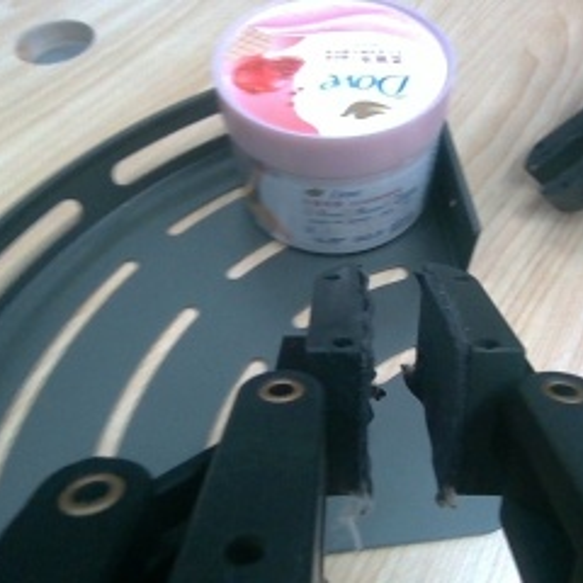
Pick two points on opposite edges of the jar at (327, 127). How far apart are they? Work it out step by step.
Physical size ≈ 8.3 cm
Edges: (227, 127), (440, 127)
Apparent size = 440 − 227 = 213 px
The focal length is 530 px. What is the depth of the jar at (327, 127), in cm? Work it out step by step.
Distance = focal length × physical size ÷ apparent size = 530 × 8.3 ÷ 213 = 20.7 cm
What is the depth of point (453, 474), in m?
0.086
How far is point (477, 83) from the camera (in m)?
0.318
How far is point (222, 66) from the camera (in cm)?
20.7
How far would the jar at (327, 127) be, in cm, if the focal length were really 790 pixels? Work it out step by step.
Distance = focal length × physical size ÷ apparent size = 790 × 8.3 ÷ 213 = 30.8 cm
